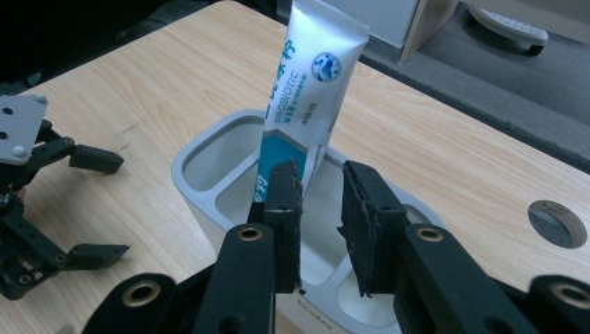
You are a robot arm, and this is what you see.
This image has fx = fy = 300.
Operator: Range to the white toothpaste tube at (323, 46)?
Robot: Approx. 12.6 cm.
